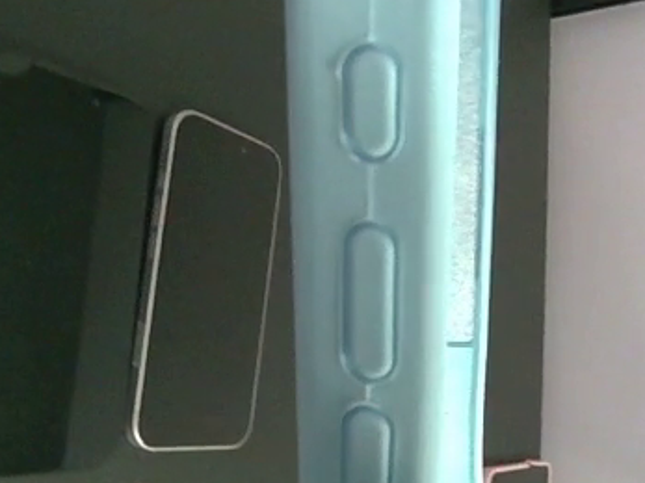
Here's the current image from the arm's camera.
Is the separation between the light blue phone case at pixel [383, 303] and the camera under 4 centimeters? no
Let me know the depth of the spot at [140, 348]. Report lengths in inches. approx. 11.9 inches
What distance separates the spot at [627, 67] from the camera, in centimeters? approx. 76.8 centimeters
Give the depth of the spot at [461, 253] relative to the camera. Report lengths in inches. approx. 4.4 inches
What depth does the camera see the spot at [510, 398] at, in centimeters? approx. 63.4 centimeters
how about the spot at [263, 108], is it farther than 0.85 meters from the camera no
